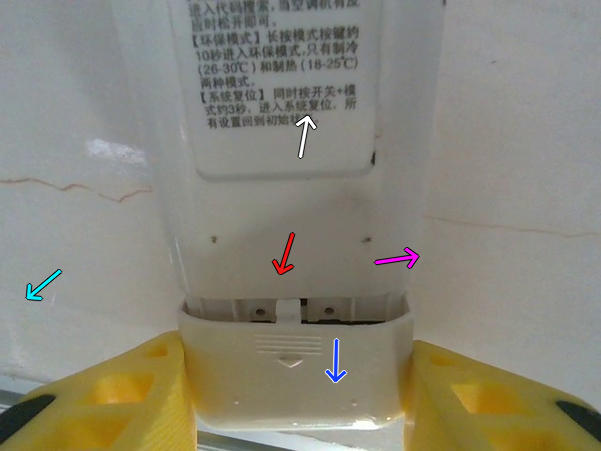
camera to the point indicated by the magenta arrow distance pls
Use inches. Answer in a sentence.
The point indicated by the magenta arrow sits 3.5 inches from the camera.

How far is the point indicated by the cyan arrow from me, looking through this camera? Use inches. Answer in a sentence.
Seen from the camera, the point indicated by the cyan arrow lies at a depth of 3.9 inches.

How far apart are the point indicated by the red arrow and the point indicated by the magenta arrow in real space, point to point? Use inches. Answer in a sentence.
The actual distance between the point indicated by the red arrow and the point indicated by the magenta arrow is close to 1.4 inches.

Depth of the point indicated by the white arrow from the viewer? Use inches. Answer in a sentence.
The estimated depth of the point indicated by the white arrow from the camera is 2.4 inches.

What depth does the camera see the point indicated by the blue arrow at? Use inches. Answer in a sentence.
From the look of it, the point indicated by the blue arrow is 3.2 inches from the camera.

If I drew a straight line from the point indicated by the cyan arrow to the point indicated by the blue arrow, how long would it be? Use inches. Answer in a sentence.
The point indicated by the blue arrow lies at a distance from the point indicated by the cyan arrow of about 3.3 inches.

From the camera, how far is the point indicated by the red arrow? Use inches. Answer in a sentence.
The point indicated by the red arrow has a depth from the camera of 3.0 inches.

